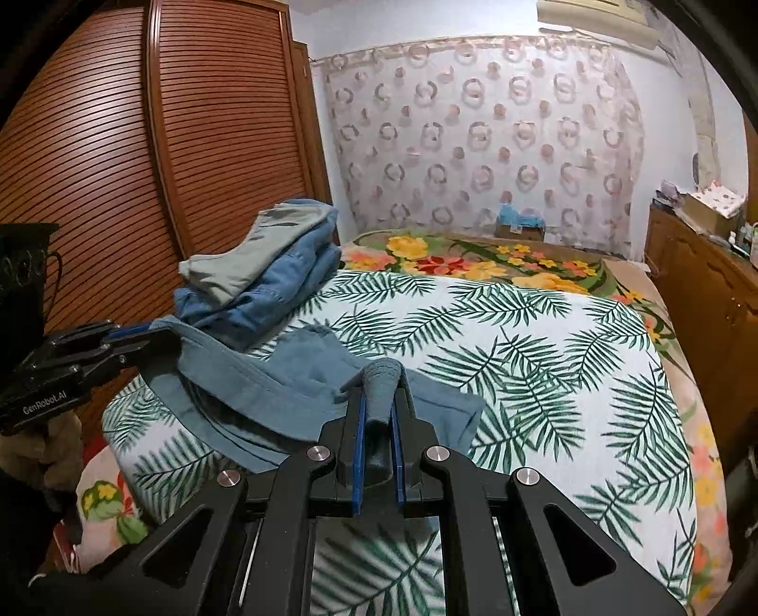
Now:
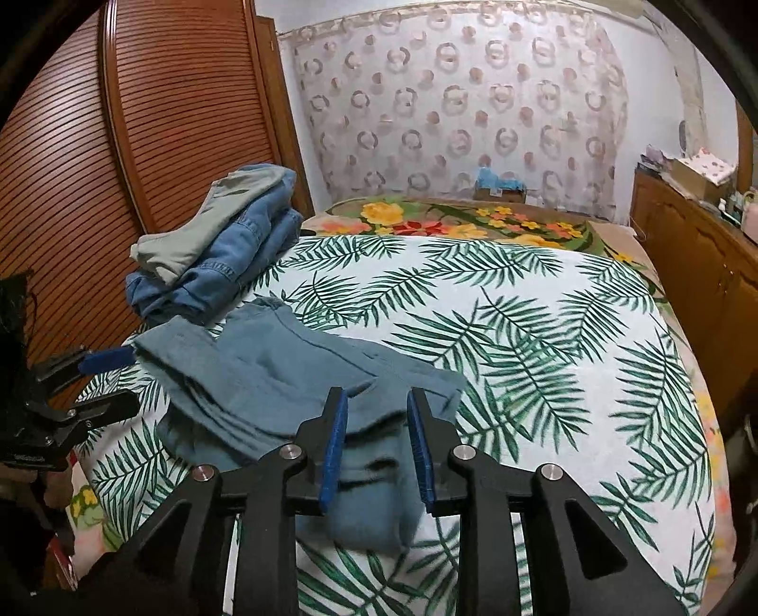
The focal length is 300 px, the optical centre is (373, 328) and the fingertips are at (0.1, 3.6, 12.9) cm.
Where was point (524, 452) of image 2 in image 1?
[529, 460]
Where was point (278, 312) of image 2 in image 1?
[325, 338]
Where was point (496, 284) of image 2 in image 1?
[513, 323]
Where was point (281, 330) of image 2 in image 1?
[328, 354]
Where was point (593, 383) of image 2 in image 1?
[589, 408]
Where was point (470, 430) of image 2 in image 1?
[487, 441]
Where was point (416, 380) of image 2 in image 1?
[444, 400]
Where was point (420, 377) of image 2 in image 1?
[448, 398]
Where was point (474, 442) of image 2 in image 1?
[489, 451]
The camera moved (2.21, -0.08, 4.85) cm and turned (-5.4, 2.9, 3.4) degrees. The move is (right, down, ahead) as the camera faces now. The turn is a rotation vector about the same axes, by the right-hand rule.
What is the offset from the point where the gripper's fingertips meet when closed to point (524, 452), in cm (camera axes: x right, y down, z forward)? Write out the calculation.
Match in image 1: (529, 460)
Lens distortion: too large to triangulate
Depth ≈ 15.1 cm
Right of the camera ≈ 9.0 cm
Down from the camera ≈ 7.4 cm
From the fingertips = (right, down, depth) − fingertips = (9.0, 7.4, 15.1) − (0.1, 3.6, 12.9) = (8.9, 3.8, 2.2) cm
Between the fingers? no
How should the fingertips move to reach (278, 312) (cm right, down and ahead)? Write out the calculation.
Match in image 1: (325, 338)
Lens distortion: too large to triangulate
Depth ≈ 27.7 cm
Right of the camera ≈ -9.1 cm
Down from the camera ≈ -1.5 cm
From the fingertips = (right, down, depth) − fingertips = (-9.1, -1.5, 27.7) − (0.1, 3.6, 12.9) = (-9.2, -5.1, 14.8) cm
Between the fingers? no
